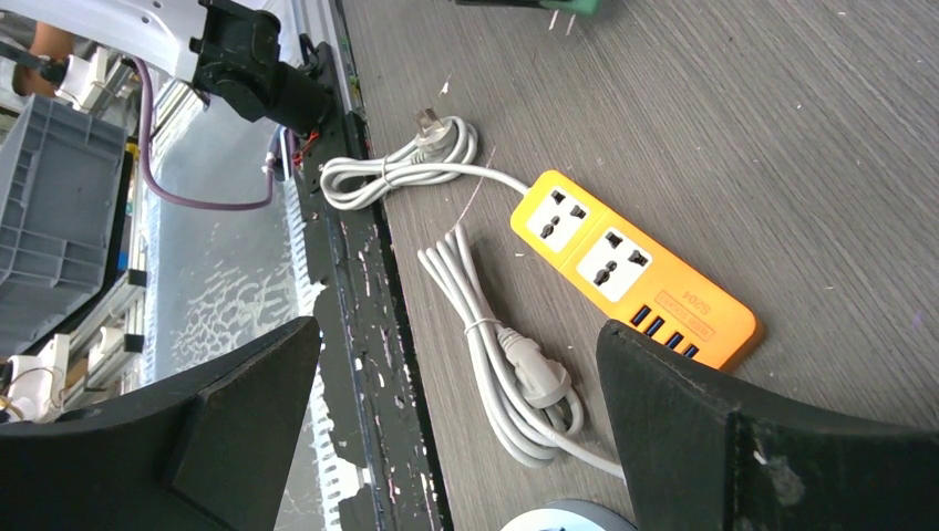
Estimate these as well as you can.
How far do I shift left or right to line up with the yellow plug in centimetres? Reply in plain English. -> 10.4 cm to the right, roughly.
